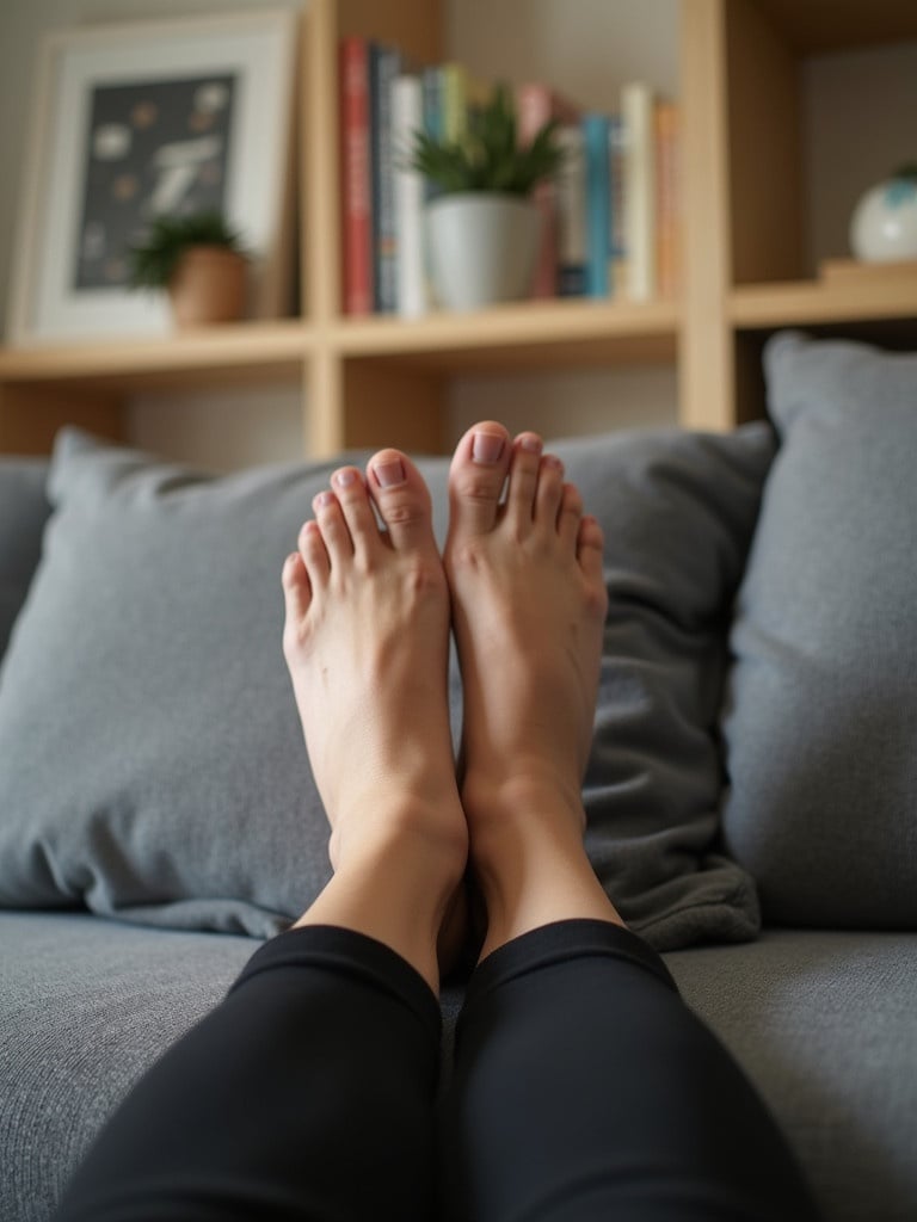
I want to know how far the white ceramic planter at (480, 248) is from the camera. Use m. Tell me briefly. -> I'd say 1.81 m.
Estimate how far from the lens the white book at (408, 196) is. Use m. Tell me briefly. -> Depth: 1.88 m.
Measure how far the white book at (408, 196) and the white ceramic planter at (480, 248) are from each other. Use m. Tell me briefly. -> I'd say 0.11 m.
